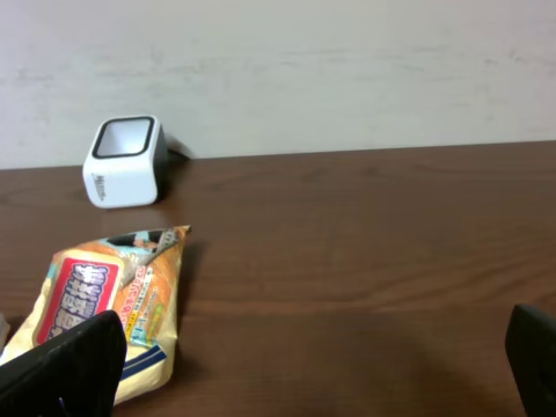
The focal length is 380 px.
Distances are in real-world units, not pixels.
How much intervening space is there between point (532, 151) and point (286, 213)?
0.380m

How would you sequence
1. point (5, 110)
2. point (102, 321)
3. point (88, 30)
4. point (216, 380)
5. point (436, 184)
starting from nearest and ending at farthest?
point (102, 321)
point (216, 380)
point (436, 184)
point (88, 30)
point (5, 110)

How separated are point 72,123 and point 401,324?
561mm

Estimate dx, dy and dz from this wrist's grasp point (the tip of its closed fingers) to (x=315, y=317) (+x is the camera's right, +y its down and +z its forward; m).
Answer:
(0.023, 0.054, 0.210)

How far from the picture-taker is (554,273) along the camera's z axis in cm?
31.1

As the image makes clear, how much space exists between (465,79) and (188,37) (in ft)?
1.283

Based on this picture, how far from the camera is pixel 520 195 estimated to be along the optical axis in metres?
0.423

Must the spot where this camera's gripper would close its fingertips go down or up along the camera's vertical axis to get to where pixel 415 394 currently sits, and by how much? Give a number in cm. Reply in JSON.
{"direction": "down", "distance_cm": 8.7}

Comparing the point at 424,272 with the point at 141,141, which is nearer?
the point at 424,272

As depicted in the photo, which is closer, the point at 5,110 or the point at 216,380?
the point at 216,380

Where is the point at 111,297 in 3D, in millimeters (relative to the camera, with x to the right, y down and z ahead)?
(-129, 70, 306)

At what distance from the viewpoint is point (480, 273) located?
32.2 centimetres

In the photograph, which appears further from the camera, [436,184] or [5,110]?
[5,110]

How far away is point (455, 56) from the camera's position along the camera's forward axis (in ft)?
1.634

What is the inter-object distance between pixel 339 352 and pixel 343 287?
67 millimetres

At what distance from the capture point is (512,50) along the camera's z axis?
0.487 m

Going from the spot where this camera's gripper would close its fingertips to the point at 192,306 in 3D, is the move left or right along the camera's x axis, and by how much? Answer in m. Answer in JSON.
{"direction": "left", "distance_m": 0.081}

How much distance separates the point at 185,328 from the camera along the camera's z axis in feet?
1.024

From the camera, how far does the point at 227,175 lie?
1.804 ft

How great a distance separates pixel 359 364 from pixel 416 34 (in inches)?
17.06

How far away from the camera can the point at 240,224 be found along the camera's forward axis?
0.437m

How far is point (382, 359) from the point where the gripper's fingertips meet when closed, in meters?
0.196

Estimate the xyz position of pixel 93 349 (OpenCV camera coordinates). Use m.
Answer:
(-0.038, 0.029, 0.081)

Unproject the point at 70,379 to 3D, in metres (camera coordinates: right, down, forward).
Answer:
(-0.038, 0.032, 0.073)

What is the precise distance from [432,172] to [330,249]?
218mm

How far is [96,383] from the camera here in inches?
3.23

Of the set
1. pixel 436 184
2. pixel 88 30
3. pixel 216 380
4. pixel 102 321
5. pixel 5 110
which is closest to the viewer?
pixel 102 321
